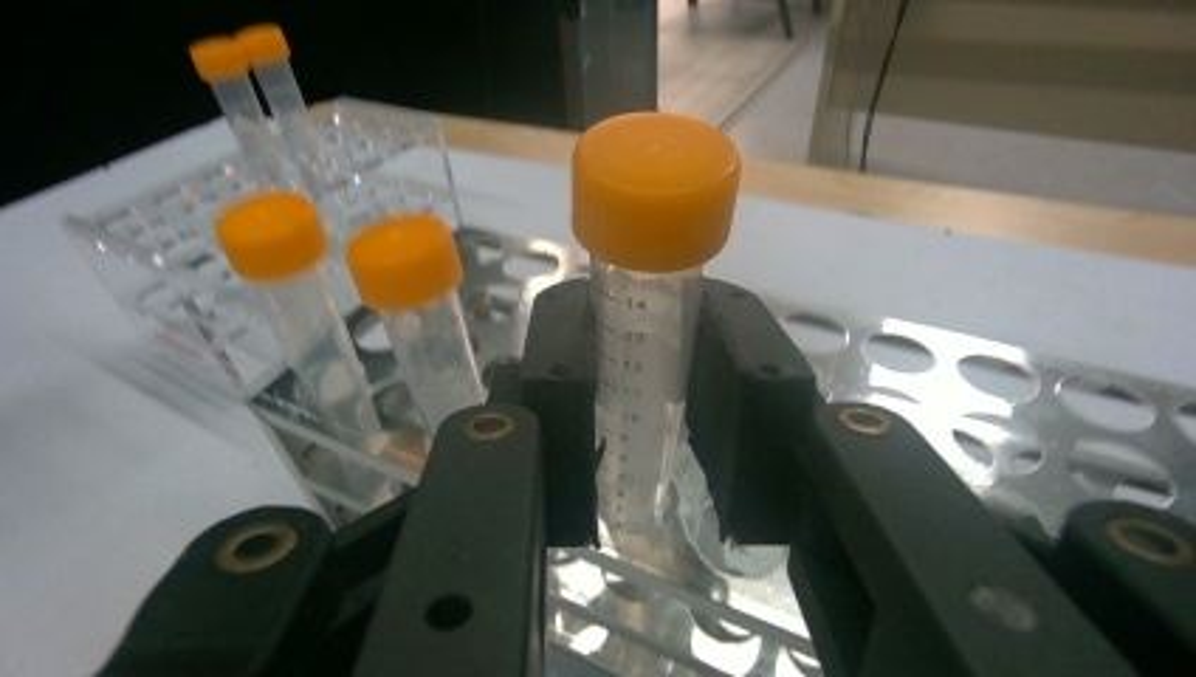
**Question:** Do you know how wide the orange cap seen at (x=650, y=198) is?
[A] 5 cm
[B] 3 cm
[C] 2 cm
**Answer:** C

**Question:** Checking: how far is the orange cap seen at (x=650, y=198) from my camera right now?
[A] 6 cm
[B] 9 cm
**Answer:** A

